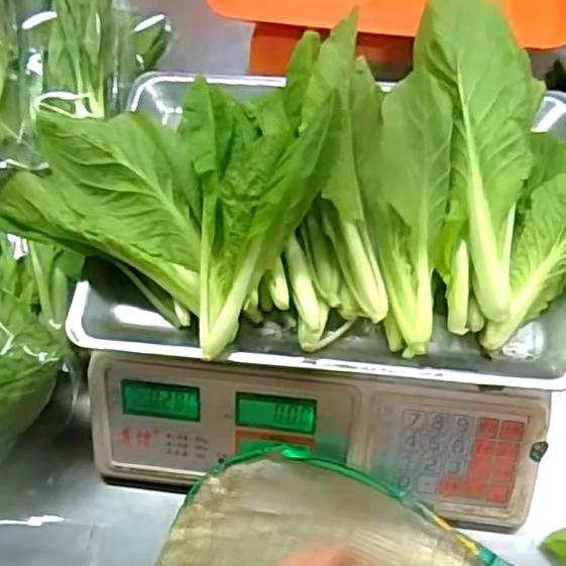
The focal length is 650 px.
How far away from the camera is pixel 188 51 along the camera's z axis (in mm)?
937

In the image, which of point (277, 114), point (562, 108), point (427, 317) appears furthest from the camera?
point (562, 108)

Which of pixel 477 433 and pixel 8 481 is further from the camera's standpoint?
pixel 8 481

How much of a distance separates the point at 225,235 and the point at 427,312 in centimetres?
13.5

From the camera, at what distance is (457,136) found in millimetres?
429

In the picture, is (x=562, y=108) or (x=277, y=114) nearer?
(x=277, y=114)

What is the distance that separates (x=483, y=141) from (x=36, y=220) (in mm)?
291

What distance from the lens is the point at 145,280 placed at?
1.482 feet

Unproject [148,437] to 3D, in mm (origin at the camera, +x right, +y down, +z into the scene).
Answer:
(-102, 119, 480)

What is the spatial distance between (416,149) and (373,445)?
197 mm

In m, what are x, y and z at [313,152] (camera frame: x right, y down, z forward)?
(0.018, -0.069, 0.400)

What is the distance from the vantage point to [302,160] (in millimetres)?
399

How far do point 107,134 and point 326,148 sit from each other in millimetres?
153

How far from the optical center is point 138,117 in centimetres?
47.9

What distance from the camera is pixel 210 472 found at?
0.47m

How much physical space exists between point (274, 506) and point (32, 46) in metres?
0.42

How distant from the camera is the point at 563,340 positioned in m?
0.42

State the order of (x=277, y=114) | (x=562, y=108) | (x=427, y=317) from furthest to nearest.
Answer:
1. (x=562, y=108)
2. (x=277, y=114)
3. (x=427, y=317)

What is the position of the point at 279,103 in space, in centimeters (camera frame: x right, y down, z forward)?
(-0.1, -11.3, 47.5)

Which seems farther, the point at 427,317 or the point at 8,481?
the point at 8,481

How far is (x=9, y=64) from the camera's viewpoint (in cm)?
55.5

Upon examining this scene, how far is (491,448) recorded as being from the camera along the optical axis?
17.23 inches

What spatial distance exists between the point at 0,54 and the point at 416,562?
1.600ft
